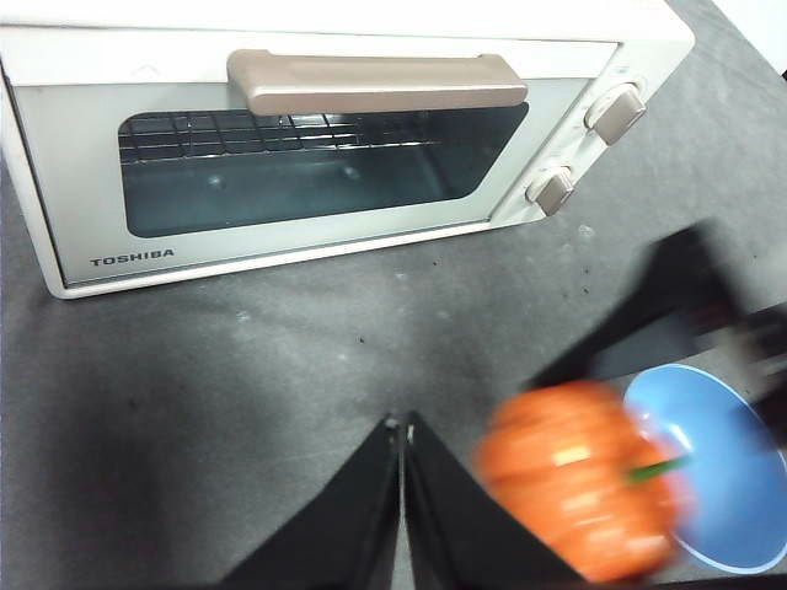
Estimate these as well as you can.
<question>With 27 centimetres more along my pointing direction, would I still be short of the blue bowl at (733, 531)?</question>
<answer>Nope</answer>
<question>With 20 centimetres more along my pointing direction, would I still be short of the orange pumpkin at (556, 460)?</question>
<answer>Nope</answer>
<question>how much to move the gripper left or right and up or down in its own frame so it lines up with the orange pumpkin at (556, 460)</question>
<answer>Right by 60 millimetres and down by 69 millimetres</answer>
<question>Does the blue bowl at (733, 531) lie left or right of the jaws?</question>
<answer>Right</answer>
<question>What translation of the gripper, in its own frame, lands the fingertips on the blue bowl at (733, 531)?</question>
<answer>Right by 221 millimetres, down by 209 millimetres and forward by 192 millimetres</answer>
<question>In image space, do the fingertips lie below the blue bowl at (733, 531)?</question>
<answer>Nope</answer>
